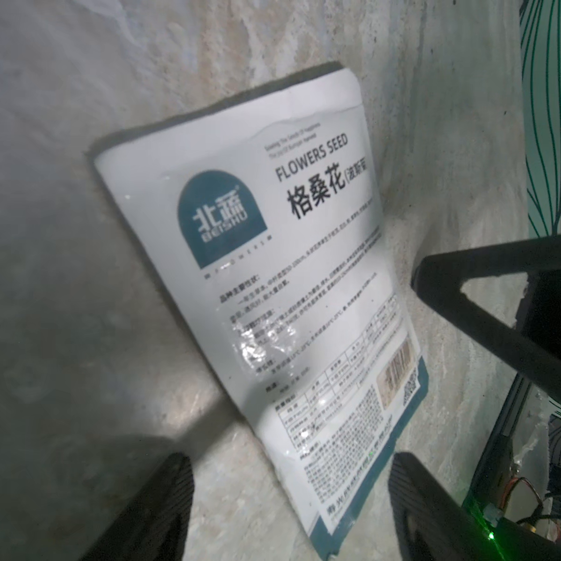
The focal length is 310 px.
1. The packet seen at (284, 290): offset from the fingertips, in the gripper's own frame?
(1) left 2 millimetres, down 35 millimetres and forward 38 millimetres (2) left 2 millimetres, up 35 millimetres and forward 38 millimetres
(2)
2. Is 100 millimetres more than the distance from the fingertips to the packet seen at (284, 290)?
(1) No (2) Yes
(2)
